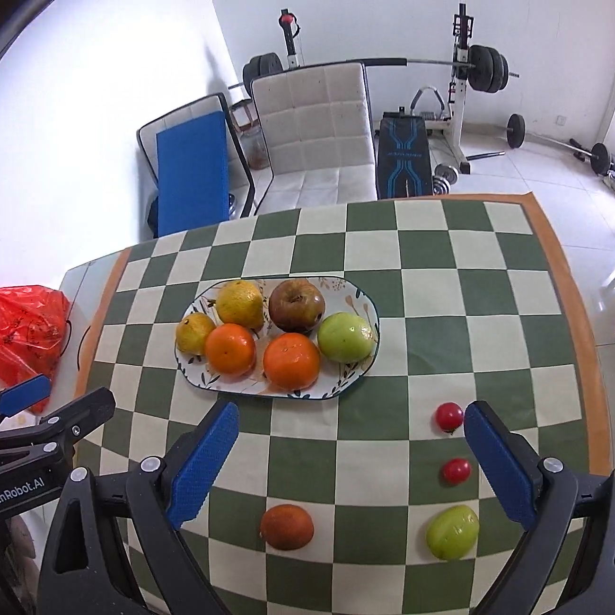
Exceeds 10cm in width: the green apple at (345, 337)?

No.

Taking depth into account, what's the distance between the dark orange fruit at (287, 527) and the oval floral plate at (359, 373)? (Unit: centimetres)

Around 17.8cm.

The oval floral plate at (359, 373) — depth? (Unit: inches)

Around 12.1in.

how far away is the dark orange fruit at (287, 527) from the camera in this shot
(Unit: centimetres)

Around 22.4cm.

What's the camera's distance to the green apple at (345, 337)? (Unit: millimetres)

Around 297mm.

